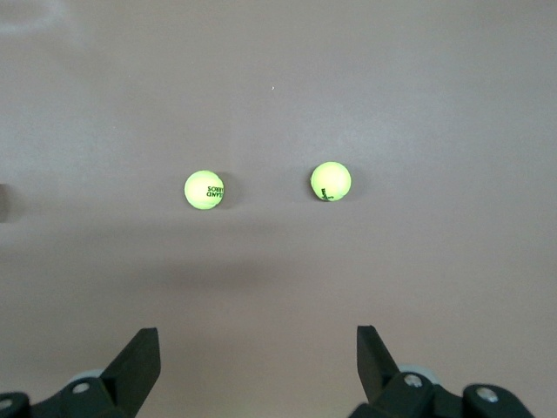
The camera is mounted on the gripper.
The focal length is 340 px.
- What is the true 3D distance from pixel [204, 43] to pixel [429, 41]?
- 0.395 m or so.
- What is the true 3D distance from pixel [541, 259] to pixel [66, 185]?
- 0.898 m or so.
- What is the true 3D distance from pixel [77, 90] to pixel [391, 253]?
- 0.654 m or so.
- What distance separates pixel [429, 41] from the camera?
- Maybe 0.583 m.
